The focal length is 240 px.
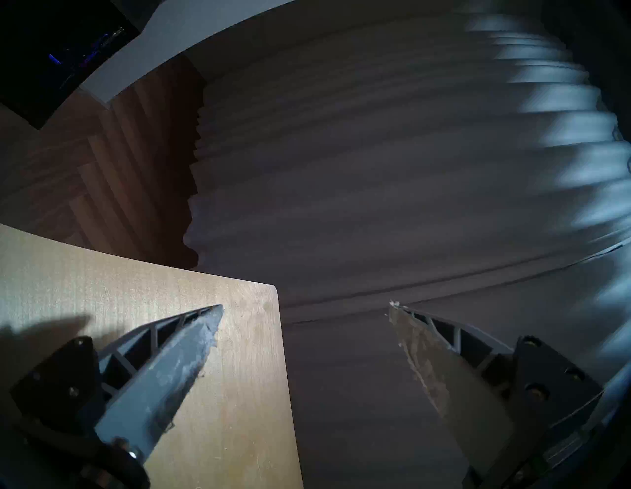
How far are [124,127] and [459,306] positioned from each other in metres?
1.64

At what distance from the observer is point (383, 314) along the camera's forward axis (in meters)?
0.95

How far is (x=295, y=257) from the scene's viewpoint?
3.597ft

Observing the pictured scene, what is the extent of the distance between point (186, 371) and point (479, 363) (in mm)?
98

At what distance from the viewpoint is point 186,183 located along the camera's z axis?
53.43 inches

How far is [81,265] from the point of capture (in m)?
0.16

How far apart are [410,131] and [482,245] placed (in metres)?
0.62

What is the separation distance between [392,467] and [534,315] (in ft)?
2.71

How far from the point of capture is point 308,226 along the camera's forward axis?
3.657 ft

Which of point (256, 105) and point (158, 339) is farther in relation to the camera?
point (256, 105)

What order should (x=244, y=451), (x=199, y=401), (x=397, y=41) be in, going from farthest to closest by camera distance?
(x=397, y=41) → (x=244, y=451) → (x=199, y=401)

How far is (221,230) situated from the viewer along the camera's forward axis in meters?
1.23

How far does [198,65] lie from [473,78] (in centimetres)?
179.5

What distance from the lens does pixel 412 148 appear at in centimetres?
107.7

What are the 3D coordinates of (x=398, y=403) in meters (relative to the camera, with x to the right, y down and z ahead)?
(0.335, 0.618, 0.852)

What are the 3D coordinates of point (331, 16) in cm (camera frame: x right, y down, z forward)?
(12.8, -146.3, 132.1)

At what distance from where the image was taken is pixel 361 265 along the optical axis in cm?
101.2

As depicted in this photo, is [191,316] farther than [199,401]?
No

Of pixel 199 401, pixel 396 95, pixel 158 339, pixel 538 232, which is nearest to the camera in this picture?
pixel 158 339

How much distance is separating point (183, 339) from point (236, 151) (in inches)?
57.06

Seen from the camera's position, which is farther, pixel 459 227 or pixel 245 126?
pixel 245 126

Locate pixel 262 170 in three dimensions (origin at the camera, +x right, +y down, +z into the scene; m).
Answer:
(-0.261, -0.389, 1.272)

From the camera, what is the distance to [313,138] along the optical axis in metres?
1.24
